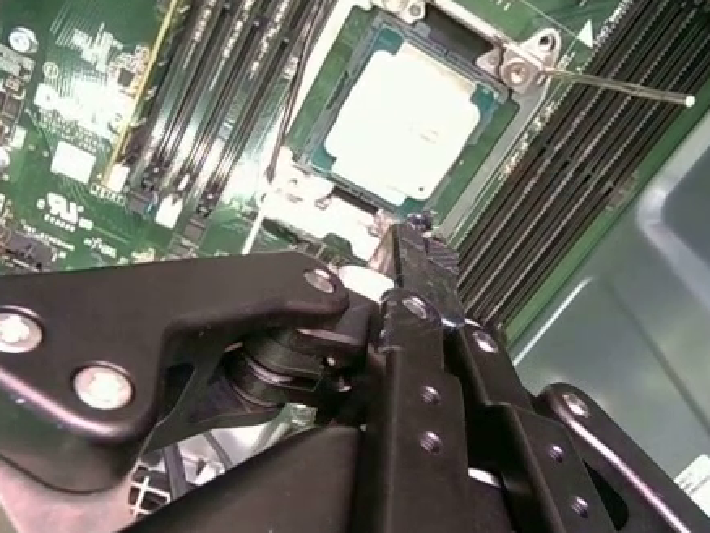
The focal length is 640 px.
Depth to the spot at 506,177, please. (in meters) 0.234 meters
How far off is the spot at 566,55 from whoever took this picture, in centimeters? 21.4 centimeters
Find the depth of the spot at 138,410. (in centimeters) 7.1 centimeters
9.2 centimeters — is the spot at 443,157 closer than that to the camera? No
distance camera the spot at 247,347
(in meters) 0.111 meters
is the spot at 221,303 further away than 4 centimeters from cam Yes
